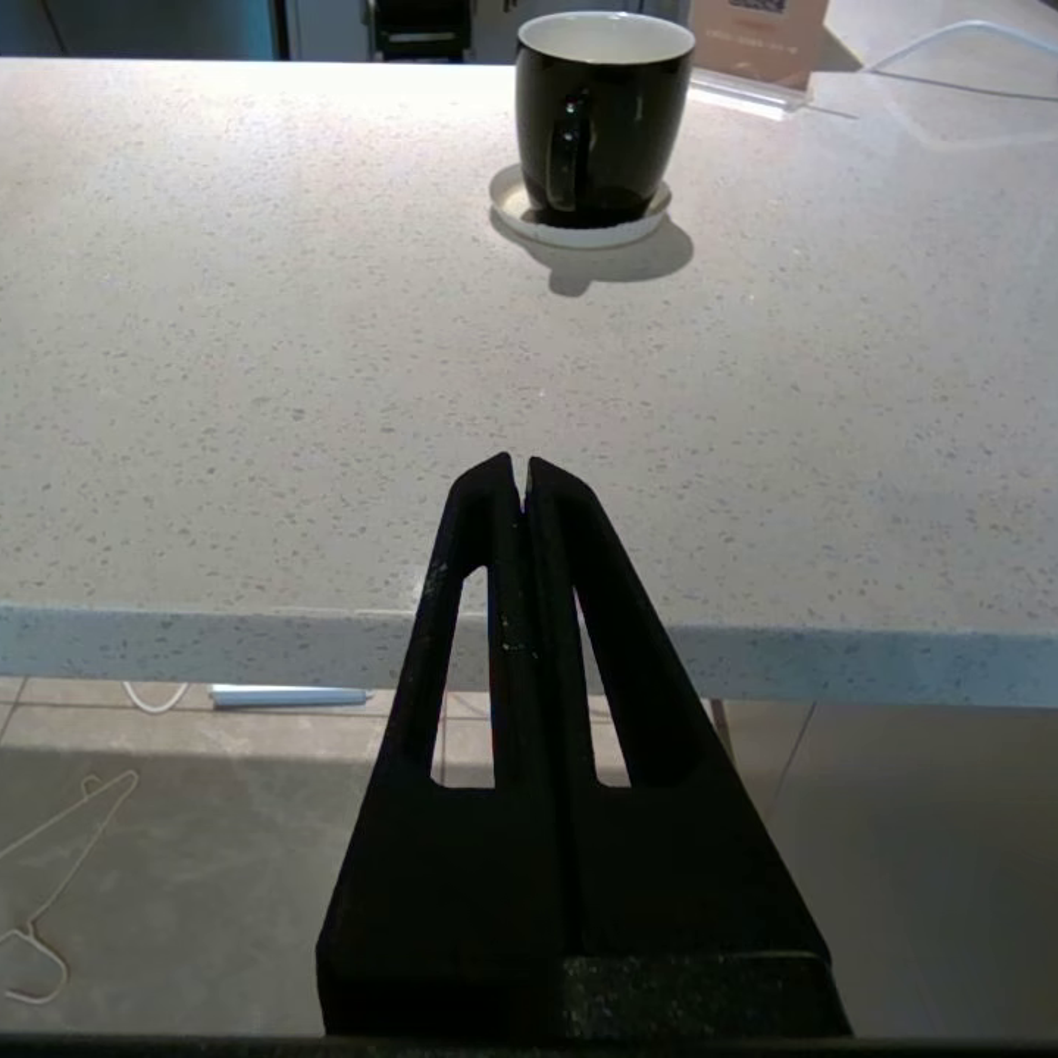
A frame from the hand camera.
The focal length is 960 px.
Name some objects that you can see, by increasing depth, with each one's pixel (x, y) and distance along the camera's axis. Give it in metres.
1. black mug: [600, 102]; 0.468 m
2. white coaster: [510, 200]; 0.562 m

